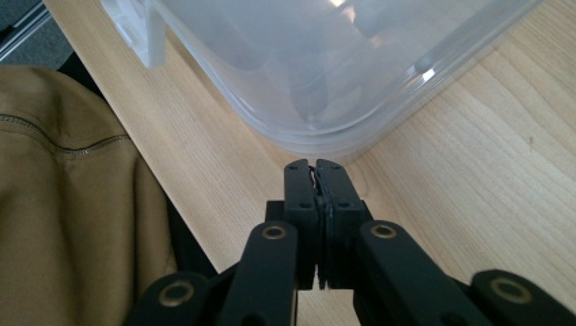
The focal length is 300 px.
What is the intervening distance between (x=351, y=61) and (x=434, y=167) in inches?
3.78

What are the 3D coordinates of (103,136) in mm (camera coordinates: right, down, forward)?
(-180, -27, 289)

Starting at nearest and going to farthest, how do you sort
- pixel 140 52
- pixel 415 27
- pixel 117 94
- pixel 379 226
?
pixel 379 226 → pixel 140 52 → pixel 415 27 → pixel 117 94

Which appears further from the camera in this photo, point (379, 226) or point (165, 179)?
point (165, 179)

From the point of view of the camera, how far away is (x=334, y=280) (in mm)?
81

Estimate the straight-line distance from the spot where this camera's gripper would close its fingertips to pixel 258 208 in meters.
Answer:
0.105

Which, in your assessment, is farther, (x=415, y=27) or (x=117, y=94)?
(x=117, y=94)

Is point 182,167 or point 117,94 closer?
point 182,167

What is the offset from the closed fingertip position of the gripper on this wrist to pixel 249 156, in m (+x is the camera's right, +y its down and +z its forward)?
(-0.037, -0.013, 0.106)

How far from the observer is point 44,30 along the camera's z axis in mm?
1090

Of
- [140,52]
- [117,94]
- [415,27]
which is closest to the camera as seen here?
[140,52]

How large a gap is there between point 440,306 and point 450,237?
0.162 meters

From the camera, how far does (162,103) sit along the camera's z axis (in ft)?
0.786

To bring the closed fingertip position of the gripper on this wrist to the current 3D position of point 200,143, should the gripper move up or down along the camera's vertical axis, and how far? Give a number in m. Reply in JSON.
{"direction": "up", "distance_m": 0.024}

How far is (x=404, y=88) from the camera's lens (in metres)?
0.203

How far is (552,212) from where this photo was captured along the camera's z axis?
17.9 cm

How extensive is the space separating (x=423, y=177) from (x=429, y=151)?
18mm

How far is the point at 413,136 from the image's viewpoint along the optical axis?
0.199 meters

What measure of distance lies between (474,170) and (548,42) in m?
0.098

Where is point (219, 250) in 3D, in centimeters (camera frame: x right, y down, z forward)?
(-4.9, 6.3, 21.4)

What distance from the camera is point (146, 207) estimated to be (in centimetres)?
27.6

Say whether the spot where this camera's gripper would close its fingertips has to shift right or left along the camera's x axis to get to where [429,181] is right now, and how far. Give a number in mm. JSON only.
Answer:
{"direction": "right", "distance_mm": 85}

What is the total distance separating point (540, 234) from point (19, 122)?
14.48 inches

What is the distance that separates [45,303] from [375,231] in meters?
0.233

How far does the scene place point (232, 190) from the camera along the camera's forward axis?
217 mm

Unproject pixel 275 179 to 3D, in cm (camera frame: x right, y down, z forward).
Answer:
(-0.8, 1.2, 21.2)

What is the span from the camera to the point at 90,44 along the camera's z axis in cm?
26.2
